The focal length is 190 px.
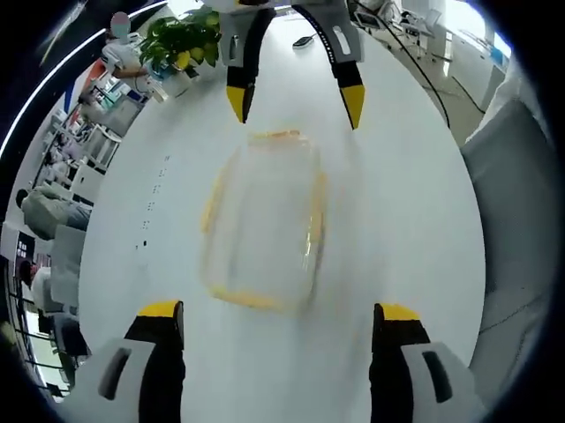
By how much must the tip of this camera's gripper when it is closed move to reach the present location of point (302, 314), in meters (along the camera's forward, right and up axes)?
(0.071, 0.028, -0.061)

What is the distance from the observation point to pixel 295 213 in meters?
0.24

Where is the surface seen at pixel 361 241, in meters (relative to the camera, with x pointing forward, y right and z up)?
(0.204, 0.096, -0.028)

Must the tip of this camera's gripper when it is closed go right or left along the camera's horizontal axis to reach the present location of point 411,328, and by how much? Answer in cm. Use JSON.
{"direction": "right", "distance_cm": 6.6}

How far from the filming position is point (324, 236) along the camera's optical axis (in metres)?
0.22

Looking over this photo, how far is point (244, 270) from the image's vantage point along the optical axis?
235 millimetres

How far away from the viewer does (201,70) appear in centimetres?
43.8

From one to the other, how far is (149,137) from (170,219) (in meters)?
0.44

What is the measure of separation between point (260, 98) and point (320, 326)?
441 millimetres

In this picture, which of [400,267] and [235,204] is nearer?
[400,267]

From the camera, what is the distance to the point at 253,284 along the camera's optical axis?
0.736ft

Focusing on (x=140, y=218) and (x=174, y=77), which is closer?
(x=140, y=218)

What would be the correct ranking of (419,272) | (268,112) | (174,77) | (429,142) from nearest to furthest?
(419,272) < (429,142) < (268,112) < (174,77)

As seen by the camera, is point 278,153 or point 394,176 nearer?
point 394,176

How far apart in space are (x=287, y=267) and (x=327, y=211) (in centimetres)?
8.4

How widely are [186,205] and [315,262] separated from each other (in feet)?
0.79

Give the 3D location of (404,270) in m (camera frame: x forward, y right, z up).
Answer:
(0.176, 0.145, -0.061)

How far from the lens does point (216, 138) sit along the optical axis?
348 mm

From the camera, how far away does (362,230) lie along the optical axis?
20.8 centimetres

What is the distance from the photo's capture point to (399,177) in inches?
8.36

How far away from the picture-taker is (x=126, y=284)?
0.30m

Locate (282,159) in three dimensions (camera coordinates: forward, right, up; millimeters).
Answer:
(277, 3, 88)

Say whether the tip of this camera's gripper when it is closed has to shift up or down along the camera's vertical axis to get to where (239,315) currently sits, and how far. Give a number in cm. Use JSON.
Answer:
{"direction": "down", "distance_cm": 7.7}

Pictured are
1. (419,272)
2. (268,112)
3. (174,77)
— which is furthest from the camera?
(174,77)

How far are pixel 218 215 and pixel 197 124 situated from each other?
0.952 feet

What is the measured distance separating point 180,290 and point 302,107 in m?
0.39

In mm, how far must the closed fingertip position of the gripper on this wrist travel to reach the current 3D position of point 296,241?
108
